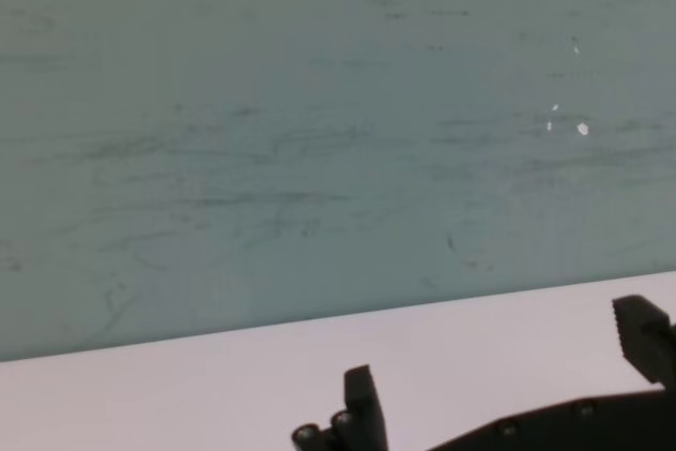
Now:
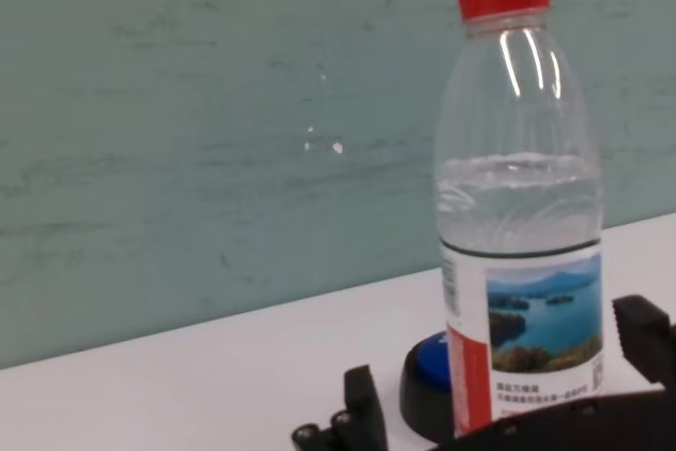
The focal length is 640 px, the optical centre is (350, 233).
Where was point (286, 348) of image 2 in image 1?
[520, 340]
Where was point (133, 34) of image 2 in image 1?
[386, 5]
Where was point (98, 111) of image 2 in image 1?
[346, 84]
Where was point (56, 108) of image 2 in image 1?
[308, 80]
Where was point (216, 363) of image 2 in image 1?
[447, 347]
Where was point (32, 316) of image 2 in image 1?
[268, 281]
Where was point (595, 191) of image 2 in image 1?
out of view
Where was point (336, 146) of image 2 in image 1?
[581, 127]
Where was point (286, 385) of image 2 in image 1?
[530, 379]
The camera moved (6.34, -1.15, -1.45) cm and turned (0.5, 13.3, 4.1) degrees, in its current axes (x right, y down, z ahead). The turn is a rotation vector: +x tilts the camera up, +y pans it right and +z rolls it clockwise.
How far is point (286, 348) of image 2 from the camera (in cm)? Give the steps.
Same point in image 1: (520, 340)
Lens distortion: small
Corrected for the turn = (520, 340) rotated by (-0.5, -13.3, -4.1) degrees = (375, 335)
Parallax in x = 375 - 286 = 89 px
Pixels from centre = 375 - 350 = 25 px
Depth = (focal length * move right - pixels from centre * move ahead) / parallax = (640 * 6.34 - 25 * (-1.45)) / 89 = (4057.6 - (-36.25)) / 89 = 4093.85 / 89 = 46.0 cm
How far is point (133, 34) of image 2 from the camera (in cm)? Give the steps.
Same point in image 1: (386, 5)
Lens distortion: small
Corrected for the turn = (386, 5) rotated by (-0.5, -13.3, -4.1) degrees = (220, 11)
Parallax in x = 220 - 133 = 87 px
Pixels from centre = 220 - 350 = -130 px
Depth = (focal length * move right - pixels from centre * move ahead) / parallax = (640 * 6.34 - (-130) * (-1.45)) / 87 = (4057.6 - 188.5) / 87 = 3869.1 / 87 = 44.5 cm
